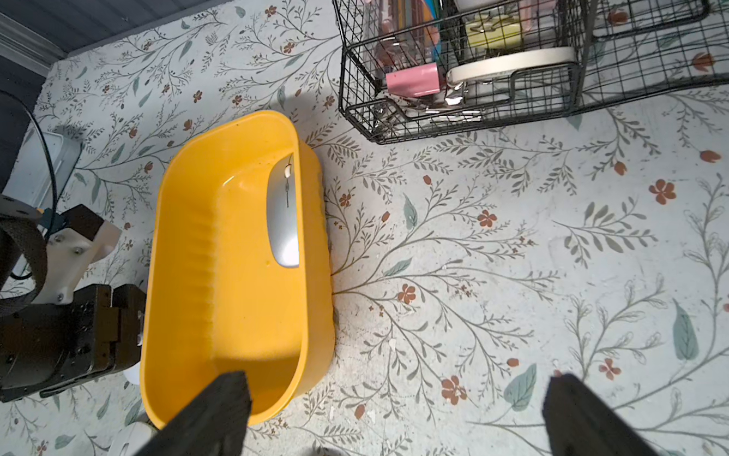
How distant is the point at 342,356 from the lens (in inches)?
13.33

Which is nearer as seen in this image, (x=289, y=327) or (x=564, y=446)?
(x=564, y=446)

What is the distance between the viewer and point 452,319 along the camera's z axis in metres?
0.30

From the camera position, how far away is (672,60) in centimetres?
25.7

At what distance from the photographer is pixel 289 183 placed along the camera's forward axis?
36.8 centimetres

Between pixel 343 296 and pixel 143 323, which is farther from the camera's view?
pixel 143 323

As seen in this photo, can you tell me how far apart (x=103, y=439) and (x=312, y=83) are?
0.42m

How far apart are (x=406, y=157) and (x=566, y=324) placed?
18.9cm

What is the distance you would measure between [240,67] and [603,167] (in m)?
0.45

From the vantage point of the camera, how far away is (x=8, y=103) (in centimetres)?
68.5

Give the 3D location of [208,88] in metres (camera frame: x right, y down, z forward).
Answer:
(-0.214, -0.182, 0.514)

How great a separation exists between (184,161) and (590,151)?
0.38 meters

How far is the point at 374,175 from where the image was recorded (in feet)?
1.19

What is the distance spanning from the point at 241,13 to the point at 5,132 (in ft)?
1.59

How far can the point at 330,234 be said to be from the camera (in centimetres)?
37.0

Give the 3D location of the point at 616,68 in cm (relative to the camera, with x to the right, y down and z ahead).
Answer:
(21.1, -12.3, 27.4)

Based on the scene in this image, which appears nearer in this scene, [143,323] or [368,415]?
[368,415]

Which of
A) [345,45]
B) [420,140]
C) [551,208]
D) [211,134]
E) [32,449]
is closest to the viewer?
[551,208]

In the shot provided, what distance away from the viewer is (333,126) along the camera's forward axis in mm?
403

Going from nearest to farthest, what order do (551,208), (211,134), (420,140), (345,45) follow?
(551,208)
(345,45)
(420,140)
(211,134)

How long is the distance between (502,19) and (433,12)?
0.07 metres

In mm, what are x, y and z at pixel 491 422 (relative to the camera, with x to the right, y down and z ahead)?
(94, 130, 277)

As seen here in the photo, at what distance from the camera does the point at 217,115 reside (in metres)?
0.49
